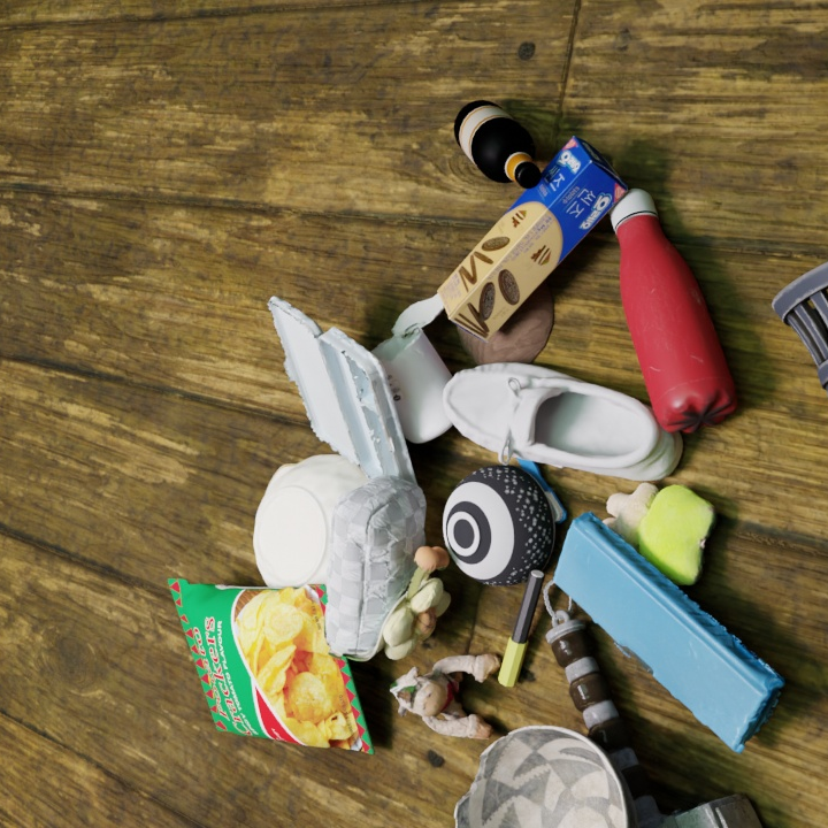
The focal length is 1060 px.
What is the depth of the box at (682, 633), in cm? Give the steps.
Opposite edges: (565, 539), (766, 720)
Actual span across the line of sight ≈ 23.8 cm
Apparent span = √((766 − 565)² + (720 − 539)²) = 270 px
Depth = focal length × actual span ÷ apparent span = 1060 × 23.8 ÷ 270 = 93.4 cm
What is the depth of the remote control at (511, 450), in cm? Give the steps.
Opposite edges: (473, 442), (567, 453)
Actual span across the line of sight ≈ 9.6 cm
Apparent span = √((567 − 473)² + (453 − 442)²) = 95 px
Depth = focal length × actual span ÷ apparent span = 1060 × 9.6 ÷ 95 = 107.1 cm
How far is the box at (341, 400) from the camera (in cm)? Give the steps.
Opposite edges: (270, 298), (413, 482)
Actual span across the line of sight ≈ 24.3 cm
Apparent span = √((413 − 270)² + (482 − 298)²) = 233 px
Depth = focal length × actual span ÷ apparent span = 1060 × 24.3 ÷ 233 = 110.5 cm
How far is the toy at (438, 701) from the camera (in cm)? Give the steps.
Opposite edges: (390, 690), (500, 661)
Actual span across the line of sight ≈ 11.3 cm
Apparent span = √((500 − 390)² + (690 − 661)²) = 114 px
Depth = focal length × actual span ÷ apparent span = 1060 × 11.3 ÷ 114 = 105.1 cm
